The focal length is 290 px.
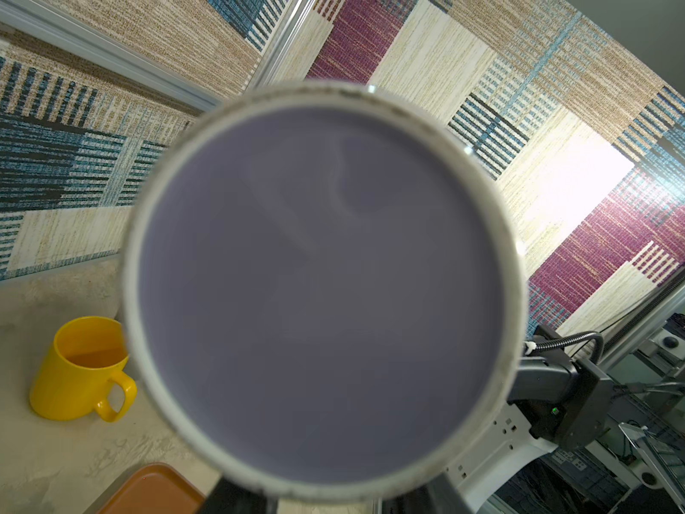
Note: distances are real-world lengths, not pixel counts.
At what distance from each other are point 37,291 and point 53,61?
332mm

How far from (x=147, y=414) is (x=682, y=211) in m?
1.08

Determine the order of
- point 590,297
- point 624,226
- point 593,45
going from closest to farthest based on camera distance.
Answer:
point 593,45
point 624,226
point 590,297

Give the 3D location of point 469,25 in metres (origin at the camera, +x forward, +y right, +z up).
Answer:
(0.597, 0.272, 0.463)

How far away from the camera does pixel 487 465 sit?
40.6cm

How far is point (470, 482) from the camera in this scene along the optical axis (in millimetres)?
416

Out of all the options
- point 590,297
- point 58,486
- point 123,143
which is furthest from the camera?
point 590,297

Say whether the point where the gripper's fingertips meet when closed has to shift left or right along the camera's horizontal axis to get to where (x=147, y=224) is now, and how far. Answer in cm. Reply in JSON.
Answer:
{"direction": "left", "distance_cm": 4.1}

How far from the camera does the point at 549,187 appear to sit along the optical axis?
63.5 cm

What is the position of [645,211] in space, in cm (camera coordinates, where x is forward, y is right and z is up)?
(61.6, 66.0, 9.3)

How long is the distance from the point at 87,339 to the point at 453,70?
0.80 meters

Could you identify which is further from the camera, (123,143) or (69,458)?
(123,143)

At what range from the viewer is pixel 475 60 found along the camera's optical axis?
0.61m

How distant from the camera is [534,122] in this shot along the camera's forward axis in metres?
0.61

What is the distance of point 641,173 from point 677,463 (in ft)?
1.76

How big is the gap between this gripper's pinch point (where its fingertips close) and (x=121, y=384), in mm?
400

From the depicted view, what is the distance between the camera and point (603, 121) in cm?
59.3

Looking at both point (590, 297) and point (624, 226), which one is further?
point (590, 297)

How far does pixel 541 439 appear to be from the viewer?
1.221 ft

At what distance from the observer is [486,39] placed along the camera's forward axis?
1.959 ft

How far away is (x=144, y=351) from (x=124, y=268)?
0.056 feet

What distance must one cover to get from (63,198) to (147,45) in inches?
10.80

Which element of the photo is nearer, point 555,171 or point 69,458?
point 69,458

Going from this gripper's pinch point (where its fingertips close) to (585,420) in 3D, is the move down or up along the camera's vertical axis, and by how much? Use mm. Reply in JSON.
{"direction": "down", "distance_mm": 136}

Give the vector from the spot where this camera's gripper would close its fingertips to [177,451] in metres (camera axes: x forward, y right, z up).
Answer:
(0.333, -0.240, -0.216)

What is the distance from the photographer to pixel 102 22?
0.37 m

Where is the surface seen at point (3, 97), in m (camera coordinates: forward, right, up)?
(0.338, -0.403, 0.178)
